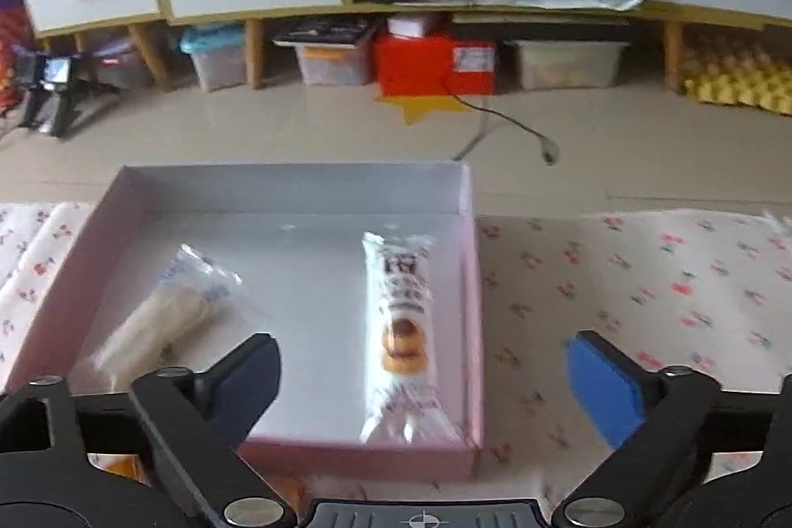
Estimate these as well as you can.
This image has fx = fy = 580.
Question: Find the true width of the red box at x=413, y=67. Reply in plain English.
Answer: Width-wise, the red box at x=413, y=67 comes in at 121 mm.

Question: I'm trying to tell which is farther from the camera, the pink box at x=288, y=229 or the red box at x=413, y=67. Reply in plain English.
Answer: Of the pink box at x=288, y=229 and the red box at x=413, y=67, the one with the larger depth is the red box.

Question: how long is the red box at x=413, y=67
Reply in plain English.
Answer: The real-world length of the red box at x=413, y=67 comes to approximately 226 mm.

